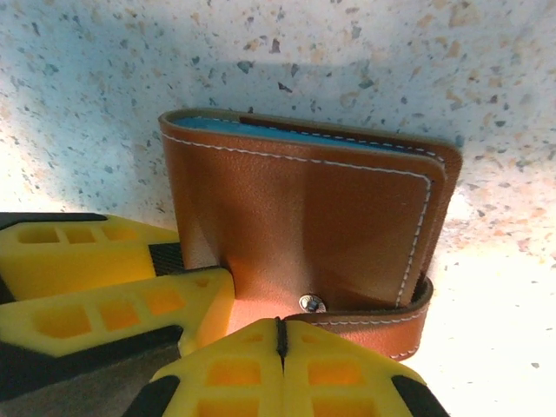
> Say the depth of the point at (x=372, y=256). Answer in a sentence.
The point at (x=372, y=256) lies at roughly 8.6 cm from the camera.
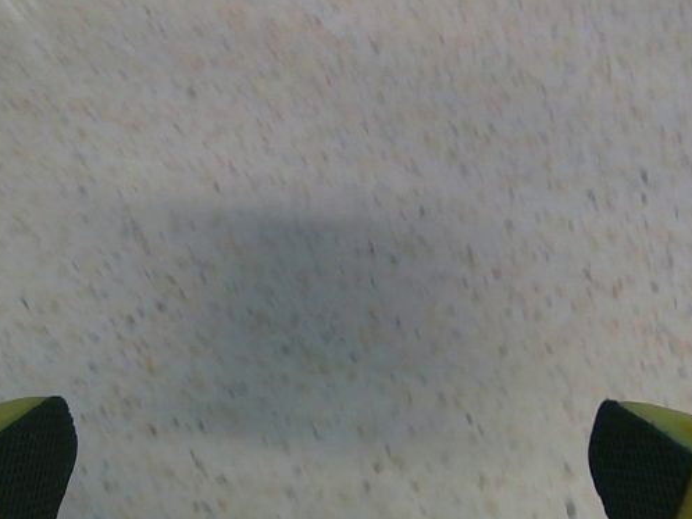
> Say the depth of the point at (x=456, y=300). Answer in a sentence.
The point at (x=456, y=300) lies at roughly 21.5 cm from the camera.
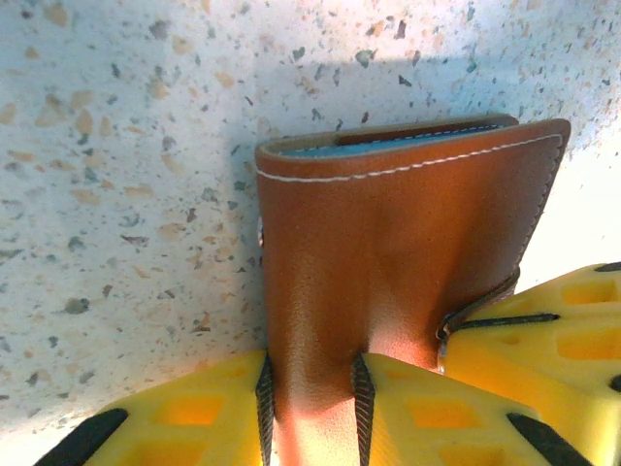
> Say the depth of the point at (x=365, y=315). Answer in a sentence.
The point at (x=365, y=315) lies at roughly 8.1 cm from the camera.
